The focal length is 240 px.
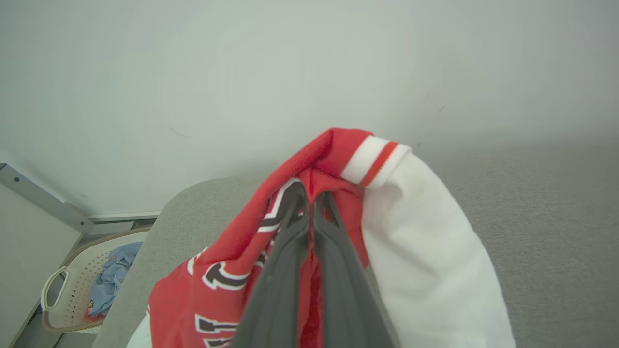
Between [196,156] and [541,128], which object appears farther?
[196,156]

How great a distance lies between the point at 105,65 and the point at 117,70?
2.3cm

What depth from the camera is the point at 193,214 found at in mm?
397

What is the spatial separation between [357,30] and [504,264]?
0.358m

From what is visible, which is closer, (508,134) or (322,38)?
(322,38)

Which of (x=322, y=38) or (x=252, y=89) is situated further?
(x=252, y=89)

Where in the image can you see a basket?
(58, 290)

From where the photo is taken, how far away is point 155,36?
15.31 inches

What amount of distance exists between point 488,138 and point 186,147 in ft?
2.213

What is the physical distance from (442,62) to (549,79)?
0.195m

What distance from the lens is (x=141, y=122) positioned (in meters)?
0.523

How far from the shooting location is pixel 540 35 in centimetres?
33.2

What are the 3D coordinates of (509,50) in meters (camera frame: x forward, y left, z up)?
(0.352, -0.318, 0.186)

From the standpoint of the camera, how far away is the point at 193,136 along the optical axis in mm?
541

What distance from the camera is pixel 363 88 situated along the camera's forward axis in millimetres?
420

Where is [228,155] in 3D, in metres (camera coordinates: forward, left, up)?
(0.571, 0.193, 0.030)

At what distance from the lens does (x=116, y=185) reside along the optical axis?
710 mm

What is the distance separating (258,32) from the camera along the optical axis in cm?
37.0
